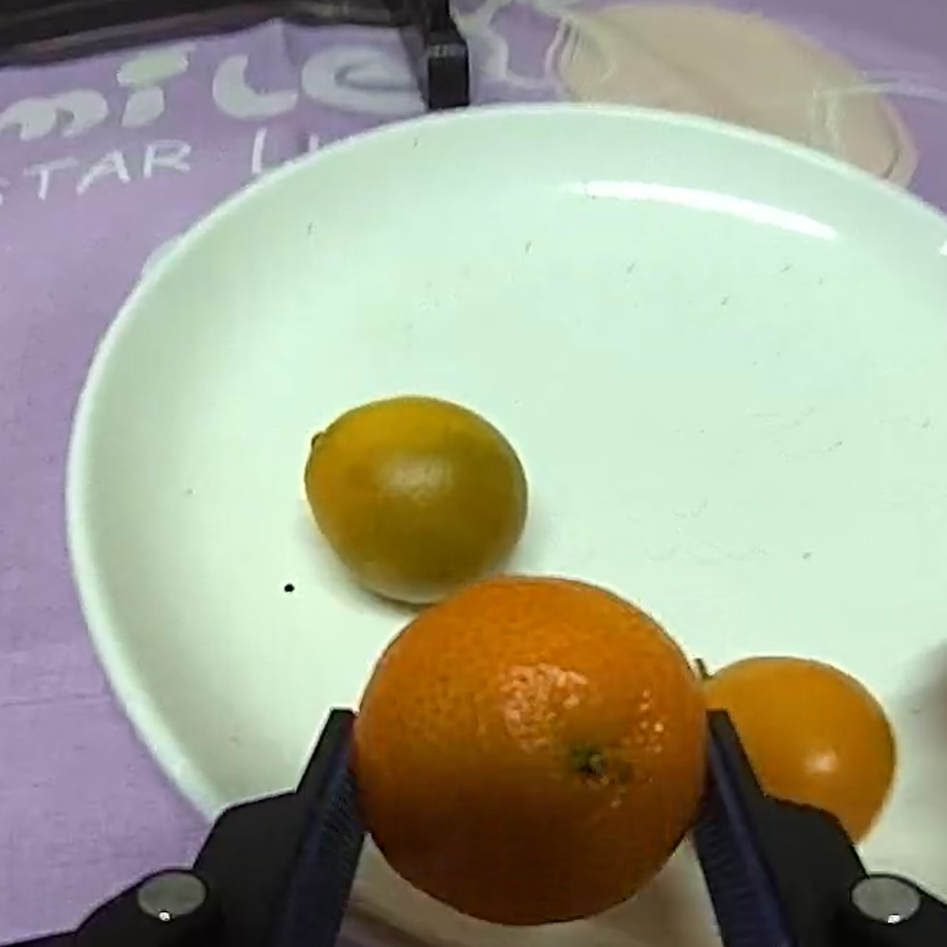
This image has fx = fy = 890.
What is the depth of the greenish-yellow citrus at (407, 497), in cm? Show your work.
Real size ~ 3.8 cm
Edge pixels: (324, 540), (510, 445)
Apparent size = sqrt((510 - 324)**2 + (540 - 445)**2) = 209 px
Depth = focal length * real size / apparent size = 890 * 3.8 / 209 = 16.2 cm
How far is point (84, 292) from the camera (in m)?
0.23
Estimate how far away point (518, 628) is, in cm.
10.2
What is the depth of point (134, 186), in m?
0.26
